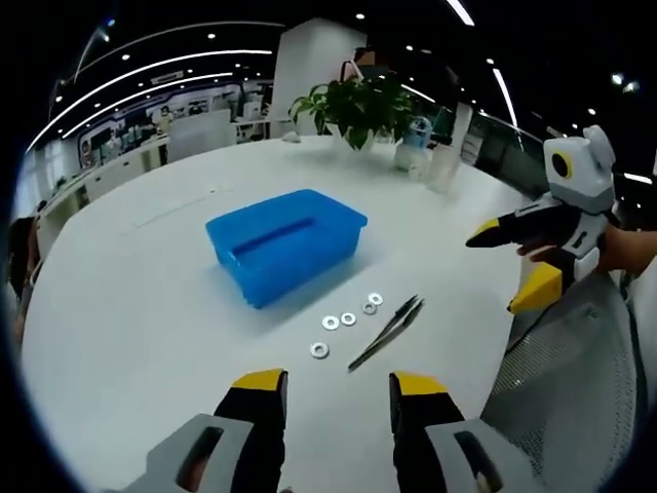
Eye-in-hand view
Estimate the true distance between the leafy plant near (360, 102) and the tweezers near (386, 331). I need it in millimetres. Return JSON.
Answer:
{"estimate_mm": 565}
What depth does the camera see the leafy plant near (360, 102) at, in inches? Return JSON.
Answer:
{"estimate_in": 18.2}
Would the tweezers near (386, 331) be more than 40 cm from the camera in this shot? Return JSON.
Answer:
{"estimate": false}
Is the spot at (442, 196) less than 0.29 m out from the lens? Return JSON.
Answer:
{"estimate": false}
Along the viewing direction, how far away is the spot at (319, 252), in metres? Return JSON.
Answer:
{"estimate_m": 0.235}
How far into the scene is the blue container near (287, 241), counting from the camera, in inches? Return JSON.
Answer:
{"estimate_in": 11.8}
